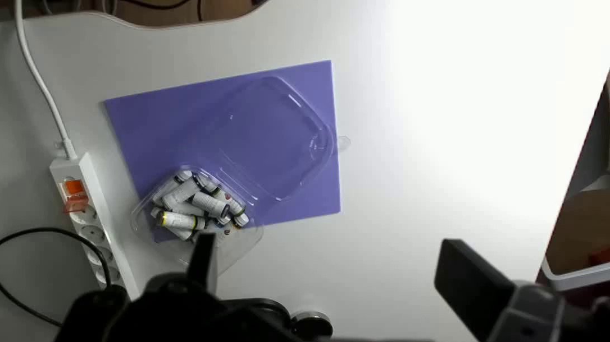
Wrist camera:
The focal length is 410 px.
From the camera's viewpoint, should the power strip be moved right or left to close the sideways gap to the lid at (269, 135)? right
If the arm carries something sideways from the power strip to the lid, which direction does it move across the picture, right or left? right
